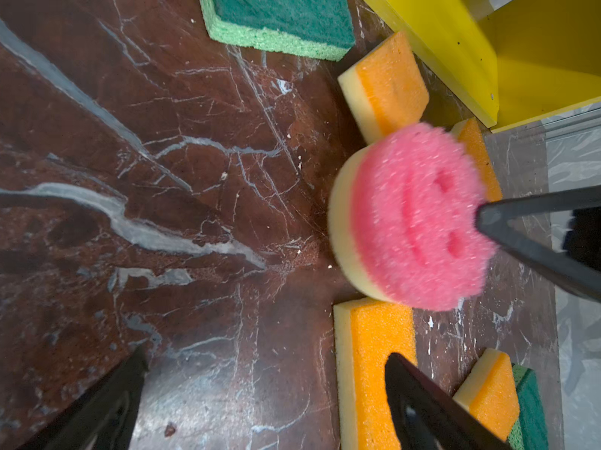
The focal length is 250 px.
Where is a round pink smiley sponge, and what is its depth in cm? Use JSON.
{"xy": [414, 254], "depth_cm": 13.8}
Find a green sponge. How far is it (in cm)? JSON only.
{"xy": [299, 27], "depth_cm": 16.5}
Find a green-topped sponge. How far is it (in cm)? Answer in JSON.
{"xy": [529, 433], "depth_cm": 32.4}
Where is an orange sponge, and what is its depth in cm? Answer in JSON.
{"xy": [374, 325], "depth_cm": 17.8}
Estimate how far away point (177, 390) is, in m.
0.123
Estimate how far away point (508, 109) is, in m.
0.385
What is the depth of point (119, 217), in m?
0.117
